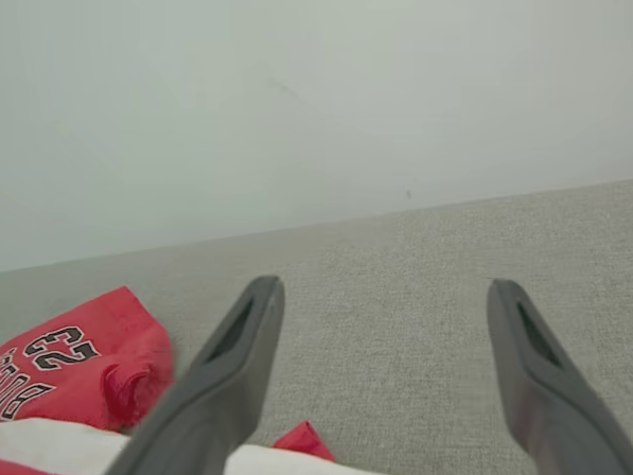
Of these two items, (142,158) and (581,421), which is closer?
(581,421)

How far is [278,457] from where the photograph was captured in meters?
0.192

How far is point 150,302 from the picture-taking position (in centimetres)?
39.8

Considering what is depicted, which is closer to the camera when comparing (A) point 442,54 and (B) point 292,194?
(A) point 442,54

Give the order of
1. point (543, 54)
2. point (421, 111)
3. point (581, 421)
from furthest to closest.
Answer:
1. point (421, 111)
2. point (543, 54)
3. point (581, 421)

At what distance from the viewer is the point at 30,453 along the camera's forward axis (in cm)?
22.5

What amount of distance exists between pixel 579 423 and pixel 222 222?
756 millimetres

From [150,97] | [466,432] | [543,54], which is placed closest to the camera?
[466,432]

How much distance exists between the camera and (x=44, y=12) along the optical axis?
28.29 inches

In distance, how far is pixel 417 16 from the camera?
0.582 m

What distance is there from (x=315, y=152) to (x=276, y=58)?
124mm

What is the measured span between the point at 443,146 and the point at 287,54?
0.221 metres

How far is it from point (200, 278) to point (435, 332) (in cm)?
21.2

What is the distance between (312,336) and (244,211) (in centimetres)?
50.7

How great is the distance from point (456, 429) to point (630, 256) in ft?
0.508

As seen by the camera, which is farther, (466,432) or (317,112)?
(317,112)

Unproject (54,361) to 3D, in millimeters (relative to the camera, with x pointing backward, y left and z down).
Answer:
(-296, 139, 67)

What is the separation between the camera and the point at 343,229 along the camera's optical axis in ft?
1.411

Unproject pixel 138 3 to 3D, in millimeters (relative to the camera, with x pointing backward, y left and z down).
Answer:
(-675, 214, -284)

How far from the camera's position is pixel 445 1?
0.565 m

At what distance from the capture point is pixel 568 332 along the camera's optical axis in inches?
9.29

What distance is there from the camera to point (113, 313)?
33.9 cm

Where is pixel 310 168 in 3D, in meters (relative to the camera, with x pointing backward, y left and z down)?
(-0.716, 0.008, -0.094)
